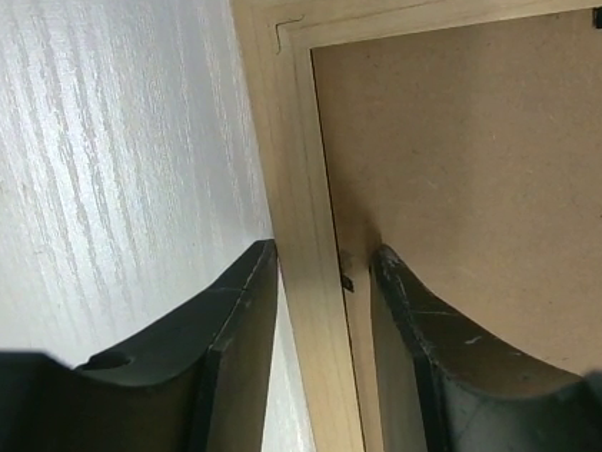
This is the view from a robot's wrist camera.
Input: The spot at (331, 248) to the board at (538, 173), how far, in mm? Reply in plain English.
Output: Around 56 millimetres.
Input: Report the depth difference of the board at (538, 173) with respect to the spot at (226, 425). Measure in mm. Reply in plain English.
Output: I'd say 64 millimetres.
Input: Is the camera more than 70 millimetres away from the spot at (331, 248)?
Output: yes
Input: checking depth order, the spot at (491, 359) or the spot at (238, 102) nearer the camera? Reply in plain English.
Output: The spot at (491, 359) is nearer the lens.
Input: I'm wondering how far the spot at (349, 97) is from the spot at (491, 359). Measure in mm. Reply in plain English.
Output: They're about 73 millimetres apart.
Input: Quick one: the spot at (246, 22) or the spot at (555, 208), which is farther out from the camera? Reply in plain English.
Output: The spot at (555, 208) is further.
